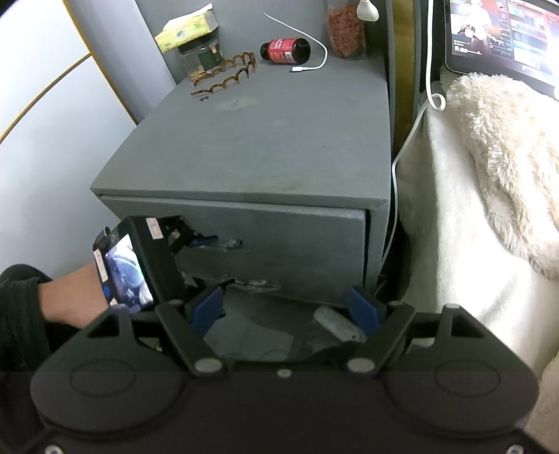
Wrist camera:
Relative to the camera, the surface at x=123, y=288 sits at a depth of 7.3 inches.
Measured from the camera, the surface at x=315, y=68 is 14.9 inches away.
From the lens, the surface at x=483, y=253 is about 7.3 inches away.
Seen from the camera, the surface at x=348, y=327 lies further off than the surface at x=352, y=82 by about 9.2 inches.
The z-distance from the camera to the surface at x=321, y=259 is 13.7 inches.
